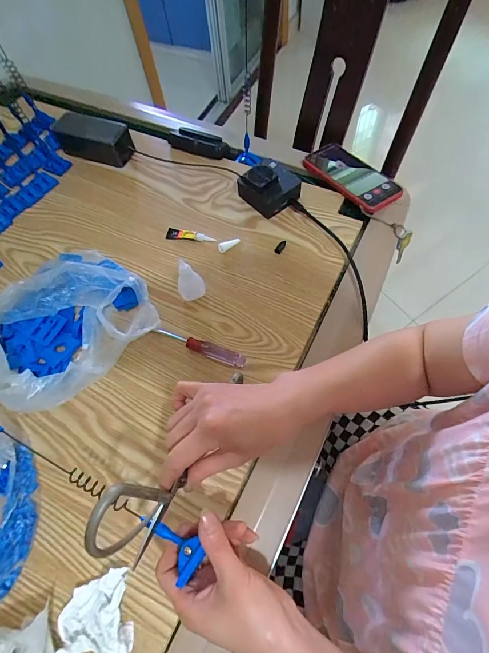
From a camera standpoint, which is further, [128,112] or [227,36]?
[227,36]

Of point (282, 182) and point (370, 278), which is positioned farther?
point (370, 278)

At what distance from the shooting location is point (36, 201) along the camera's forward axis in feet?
1.952

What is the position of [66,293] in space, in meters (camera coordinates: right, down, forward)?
(-0.241, -0.045, 0.470)

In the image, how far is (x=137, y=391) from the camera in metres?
0.435

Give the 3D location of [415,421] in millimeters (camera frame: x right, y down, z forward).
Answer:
(239, 133, 487)

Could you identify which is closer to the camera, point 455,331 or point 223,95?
point 455,331

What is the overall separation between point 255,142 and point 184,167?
13.9 centimetres

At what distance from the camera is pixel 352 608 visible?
1.256ft

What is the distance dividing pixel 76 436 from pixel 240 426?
24.8cm

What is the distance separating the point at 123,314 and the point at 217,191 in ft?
0.839

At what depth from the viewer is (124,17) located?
997mm

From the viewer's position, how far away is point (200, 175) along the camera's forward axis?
59.7 cm

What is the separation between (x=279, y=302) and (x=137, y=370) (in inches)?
8.25

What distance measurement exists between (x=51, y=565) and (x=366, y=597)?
33.2 centimetres

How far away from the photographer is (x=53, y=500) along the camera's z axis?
385mm

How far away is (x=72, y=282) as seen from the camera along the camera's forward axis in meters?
0.467

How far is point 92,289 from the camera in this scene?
47.4 cm

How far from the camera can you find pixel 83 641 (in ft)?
1.050

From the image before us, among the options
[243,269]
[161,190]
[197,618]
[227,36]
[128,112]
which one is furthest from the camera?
[227,36]

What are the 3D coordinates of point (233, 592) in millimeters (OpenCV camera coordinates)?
(-8, 195, 255)

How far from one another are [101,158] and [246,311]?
40.2cm

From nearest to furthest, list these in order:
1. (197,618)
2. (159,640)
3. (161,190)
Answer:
(197,618) → (159,640) → (161,190)
